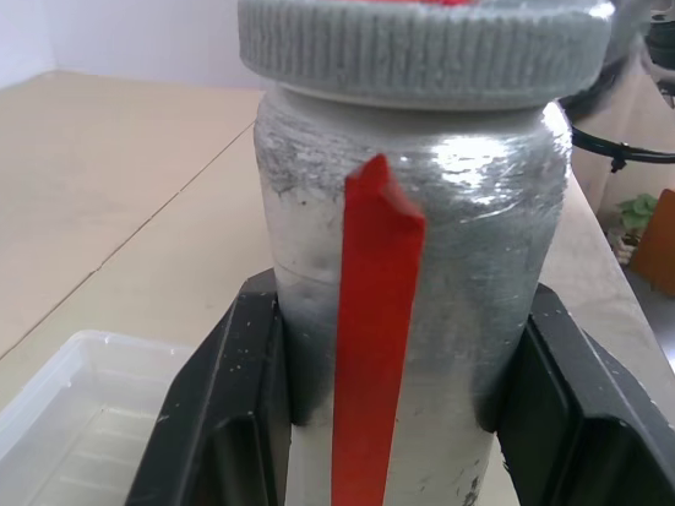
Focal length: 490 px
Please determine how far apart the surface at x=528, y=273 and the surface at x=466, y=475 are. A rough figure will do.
4 centimeters
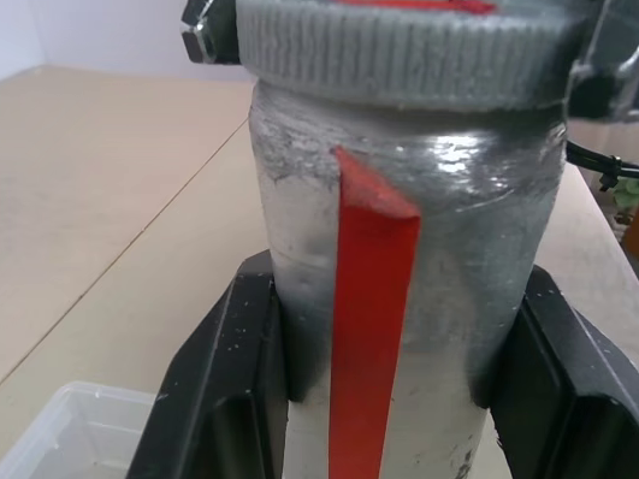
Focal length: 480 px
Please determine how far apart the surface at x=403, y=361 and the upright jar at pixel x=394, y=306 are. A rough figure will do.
1 centimeter
